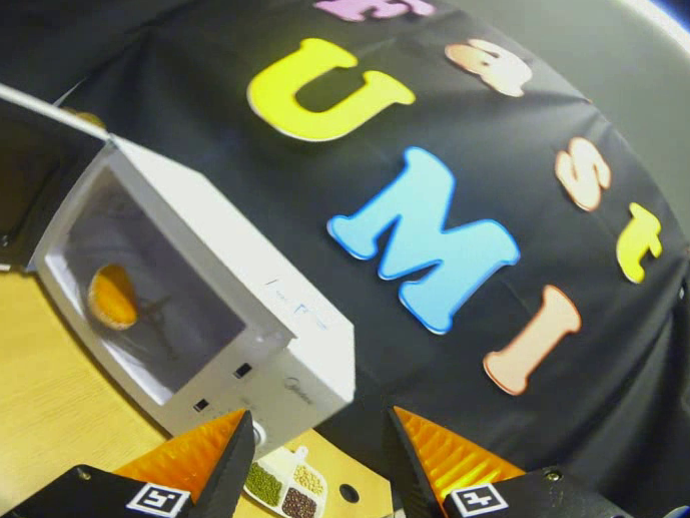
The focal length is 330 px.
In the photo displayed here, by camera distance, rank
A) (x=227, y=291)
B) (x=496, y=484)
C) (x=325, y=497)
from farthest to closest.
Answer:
(x=325, y=497) > (x=227, y=291) > (x=496, y=484)

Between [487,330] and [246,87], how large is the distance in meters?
0.787

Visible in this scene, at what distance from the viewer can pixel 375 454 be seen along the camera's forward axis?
1.903ft

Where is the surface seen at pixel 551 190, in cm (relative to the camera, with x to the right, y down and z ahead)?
(48.8, -19.0, 62.5)

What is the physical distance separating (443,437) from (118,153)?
1.233 ft

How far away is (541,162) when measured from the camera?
2.045 ft

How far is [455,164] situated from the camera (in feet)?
2.006

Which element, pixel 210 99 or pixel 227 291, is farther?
pixel 210 99

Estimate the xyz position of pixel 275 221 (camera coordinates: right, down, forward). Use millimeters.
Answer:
(-131, -81, 597)

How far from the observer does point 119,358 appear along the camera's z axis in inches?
11.38

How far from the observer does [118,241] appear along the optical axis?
412 mm

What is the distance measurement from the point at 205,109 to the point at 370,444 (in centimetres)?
90.8

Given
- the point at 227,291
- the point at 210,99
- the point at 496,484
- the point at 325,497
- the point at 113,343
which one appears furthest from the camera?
the point at 210,99

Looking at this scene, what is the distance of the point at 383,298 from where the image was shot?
1.994 feet

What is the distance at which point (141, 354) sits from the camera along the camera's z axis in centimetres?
32.5

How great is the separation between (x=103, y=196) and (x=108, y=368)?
24.9 cm

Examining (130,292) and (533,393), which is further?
(533,393)

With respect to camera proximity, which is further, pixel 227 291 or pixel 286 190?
pixel 286 190

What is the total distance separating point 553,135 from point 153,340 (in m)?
0.964

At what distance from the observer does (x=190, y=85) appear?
58.4 centimetres

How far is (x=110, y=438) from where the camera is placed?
0.221 m

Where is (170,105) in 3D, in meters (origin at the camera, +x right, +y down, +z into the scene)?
(-0.391, -0.417, 0.583)

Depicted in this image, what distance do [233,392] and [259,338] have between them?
0.204 feet
